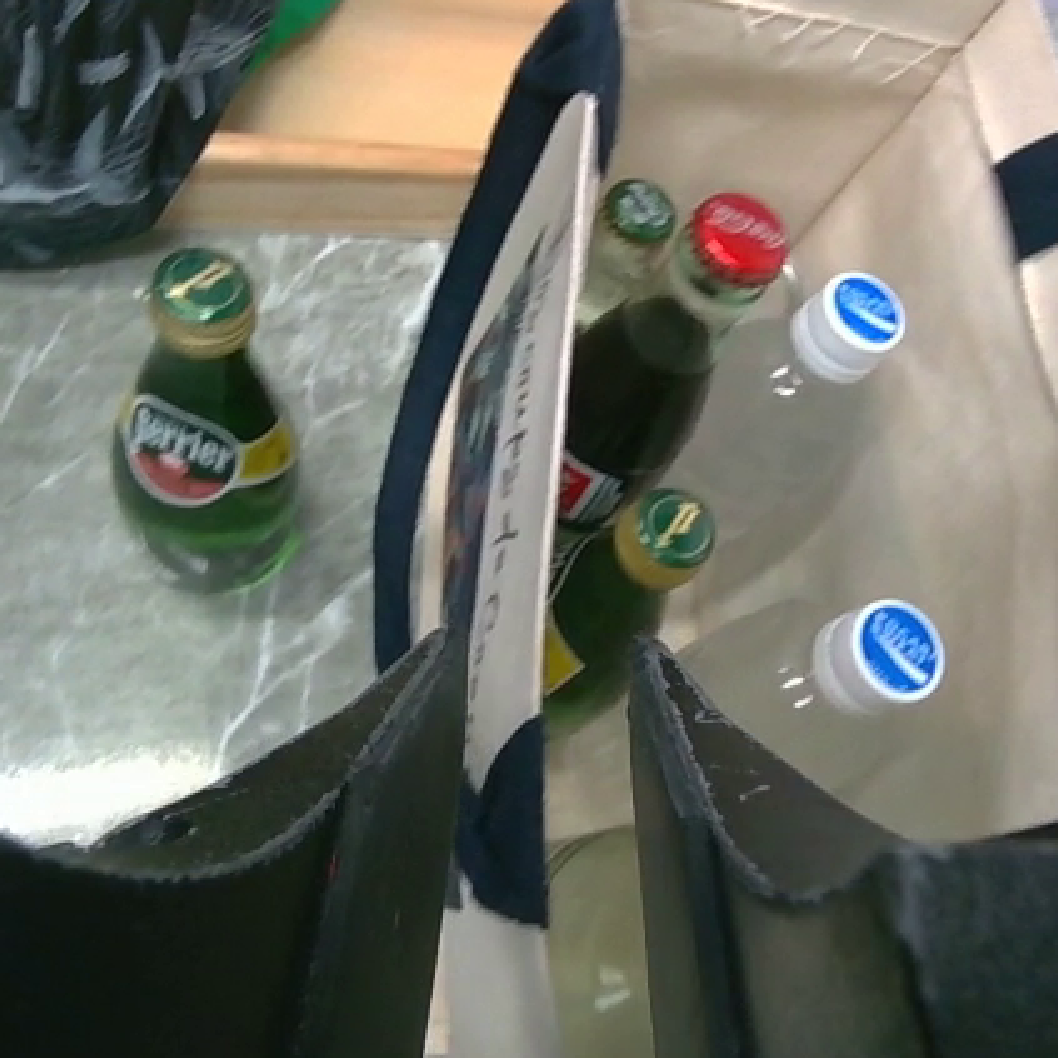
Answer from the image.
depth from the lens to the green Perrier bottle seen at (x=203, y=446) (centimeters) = 31.1
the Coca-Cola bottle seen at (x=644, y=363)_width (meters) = 0.042
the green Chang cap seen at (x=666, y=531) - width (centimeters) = 2.9
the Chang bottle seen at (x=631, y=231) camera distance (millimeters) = 348
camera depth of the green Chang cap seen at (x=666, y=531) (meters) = 0.282
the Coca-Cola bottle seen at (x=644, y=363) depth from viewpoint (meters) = 0.296
